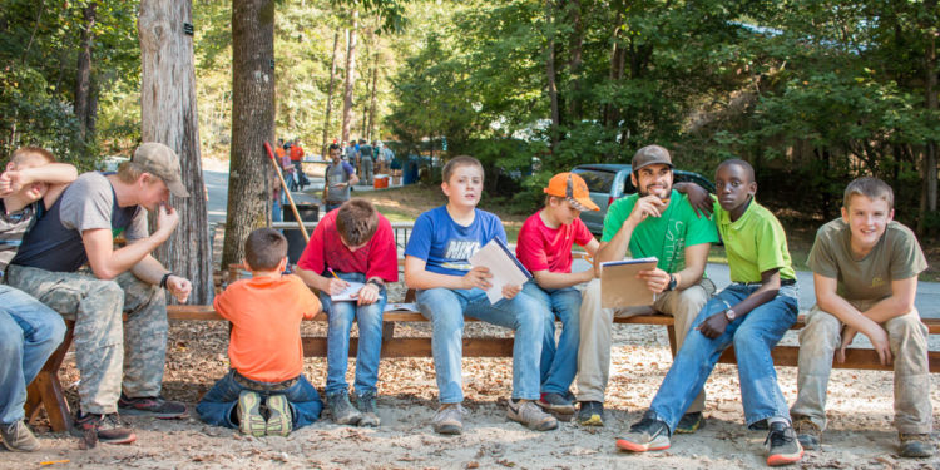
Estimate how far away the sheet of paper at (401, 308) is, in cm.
448.8
